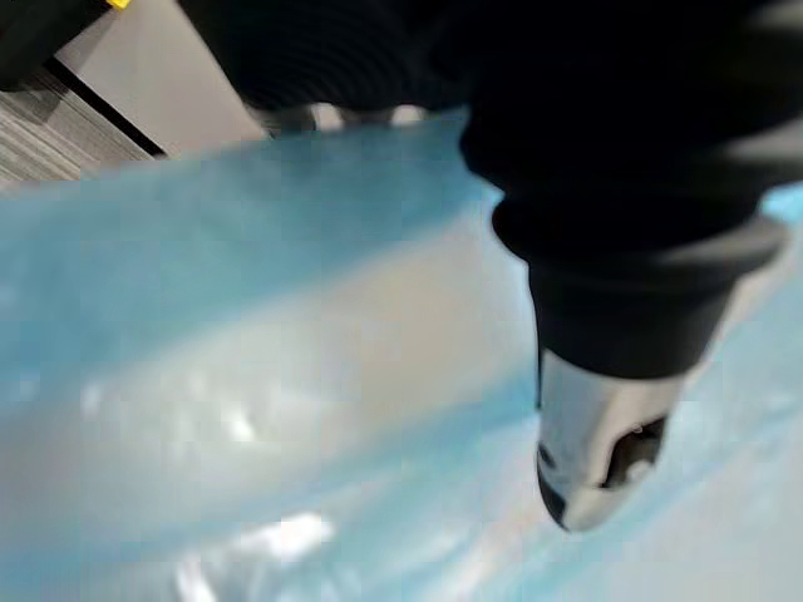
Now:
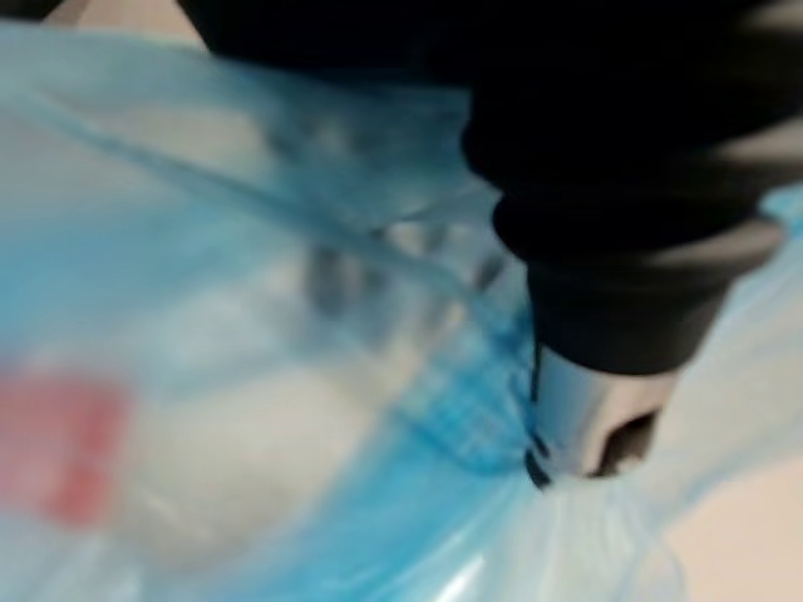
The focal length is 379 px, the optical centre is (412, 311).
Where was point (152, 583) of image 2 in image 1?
out of view
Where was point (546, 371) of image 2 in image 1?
on the gripper
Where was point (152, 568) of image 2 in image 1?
out of view
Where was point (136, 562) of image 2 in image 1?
out of view
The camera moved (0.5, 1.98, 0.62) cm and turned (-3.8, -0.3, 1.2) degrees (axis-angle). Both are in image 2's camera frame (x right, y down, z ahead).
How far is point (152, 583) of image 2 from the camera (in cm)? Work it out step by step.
In image 1: out of view, so can't triangulate
Depth by eye ~ 14.0 cm
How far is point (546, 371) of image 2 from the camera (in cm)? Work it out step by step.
In image 1: it moves with the camera, so can't triangulate
Depth by eye ~ 6.9 cm
